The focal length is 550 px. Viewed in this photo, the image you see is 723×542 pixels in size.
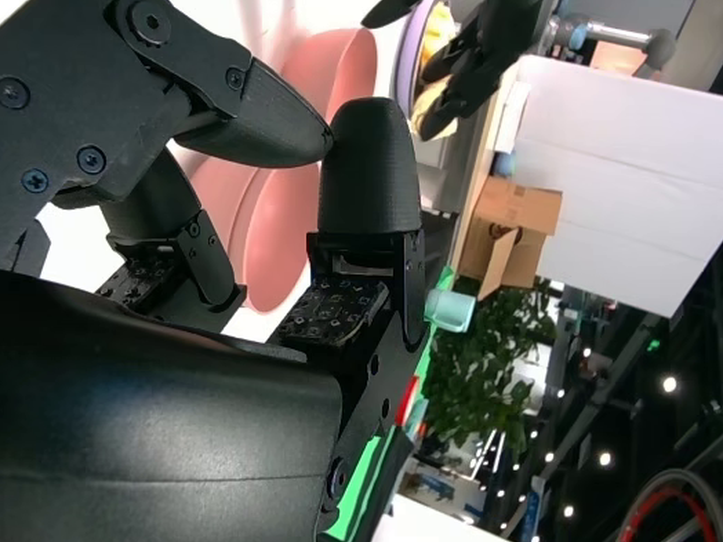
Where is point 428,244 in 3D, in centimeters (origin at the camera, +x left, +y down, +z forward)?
(-13.5, -5.4, 110.7)

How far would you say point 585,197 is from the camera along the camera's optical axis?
212.3 cm

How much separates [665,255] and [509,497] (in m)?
3.719

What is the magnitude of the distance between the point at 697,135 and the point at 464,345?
7.372 feet

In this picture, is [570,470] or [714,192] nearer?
[714,192]

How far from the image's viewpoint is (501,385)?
152.61 inches

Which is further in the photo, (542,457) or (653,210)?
(542,457)

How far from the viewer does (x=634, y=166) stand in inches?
77.78

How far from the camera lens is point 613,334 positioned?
5170mm

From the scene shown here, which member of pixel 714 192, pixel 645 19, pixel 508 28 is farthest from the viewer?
pixel 645 19

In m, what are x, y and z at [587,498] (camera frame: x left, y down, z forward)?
(-2.105, 2.125, 5.138)

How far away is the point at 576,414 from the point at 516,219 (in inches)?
152.90

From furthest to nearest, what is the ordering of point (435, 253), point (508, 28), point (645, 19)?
point (645, 19)
point (435, 253)
point (508, 28)

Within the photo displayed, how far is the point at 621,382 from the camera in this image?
5190 millimetres

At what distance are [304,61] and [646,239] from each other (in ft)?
6.925

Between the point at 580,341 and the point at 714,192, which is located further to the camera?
the point at 580,341

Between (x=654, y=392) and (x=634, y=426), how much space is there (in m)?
0.405

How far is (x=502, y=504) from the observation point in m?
5.166

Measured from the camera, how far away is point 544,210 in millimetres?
2016

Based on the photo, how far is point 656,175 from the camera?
197.3cm

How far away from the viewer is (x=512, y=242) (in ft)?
6.609

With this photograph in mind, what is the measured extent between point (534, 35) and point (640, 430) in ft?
17.560

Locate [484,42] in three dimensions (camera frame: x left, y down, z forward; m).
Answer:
(-0.082, -0.152, 0.355)
